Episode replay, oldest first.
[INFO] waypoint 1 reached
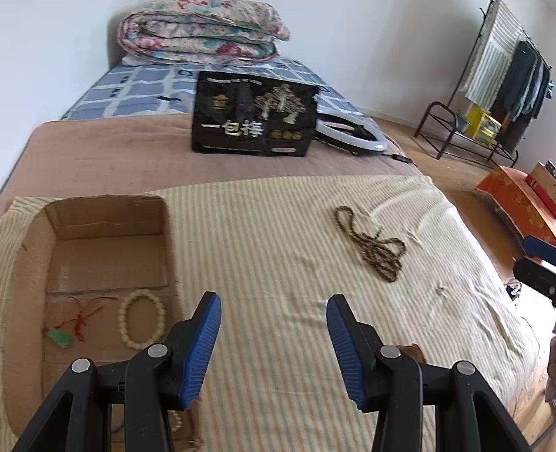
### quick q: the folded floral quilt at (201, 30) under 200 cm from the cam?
yes

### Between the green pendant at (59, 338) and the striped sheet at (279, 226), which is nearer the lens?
the green pendant

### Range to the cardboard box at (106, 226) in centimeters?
approximately 27.8 cm

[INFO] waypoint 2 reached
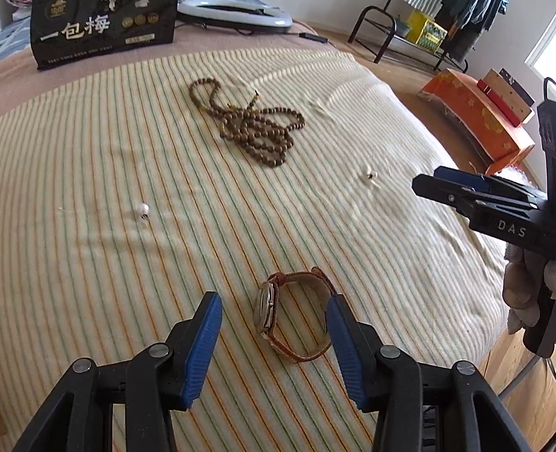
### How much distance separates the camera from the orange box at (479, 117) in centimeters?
approximately 113.0 cm

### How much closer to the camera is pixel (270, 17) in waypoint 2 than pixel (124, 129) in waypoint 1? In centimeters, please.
7.1 cm

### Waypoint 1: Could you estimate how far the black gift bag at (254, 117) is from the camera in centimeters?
approximately 46.2 cm

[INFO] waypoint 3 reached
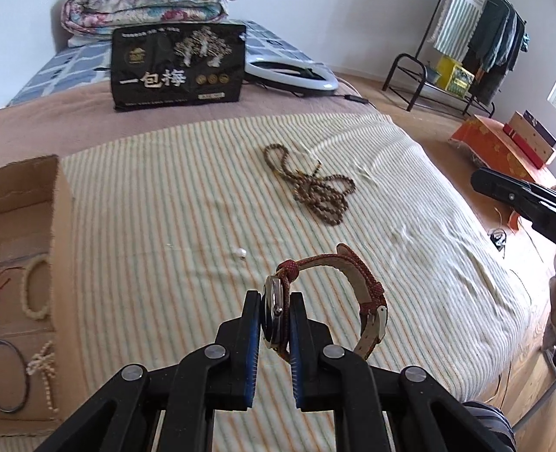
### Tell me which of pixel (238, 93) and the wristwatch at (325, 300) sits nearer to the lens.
the wristwatch at (325, 300)

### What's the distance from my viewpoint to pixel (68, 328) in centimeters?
approximately 14.5 cm

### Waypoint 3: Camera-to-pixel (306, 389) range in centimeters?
approximately 6.5 cm

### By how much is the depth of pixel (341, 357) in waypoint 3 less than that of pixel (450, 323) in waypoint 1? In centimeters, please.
25.3 cm

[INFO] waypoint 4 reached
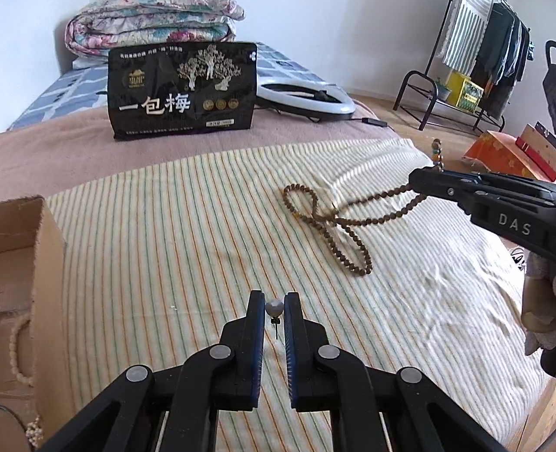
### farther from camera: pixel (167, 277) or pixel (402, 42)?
pixel (402, 42)

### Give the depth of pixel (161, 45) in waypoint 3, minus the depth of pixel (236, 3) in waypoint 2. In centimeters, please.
-16.2 cm

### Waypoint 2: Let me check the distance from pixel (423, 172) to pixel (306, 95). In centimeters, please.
approximately 18.4 cm

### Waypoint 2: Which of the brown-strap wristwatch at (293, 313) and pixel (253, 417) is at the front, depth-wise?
pixel (253, 417)

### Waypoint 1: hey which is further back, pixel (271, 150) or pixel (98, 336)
pixel (271, 150)

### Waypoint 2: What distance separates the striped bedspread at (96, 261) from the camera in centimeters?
approximately 14.9 cm

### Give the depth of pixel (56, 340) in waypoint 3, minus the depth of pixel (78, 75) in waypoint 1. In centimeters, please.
-45.5 cm

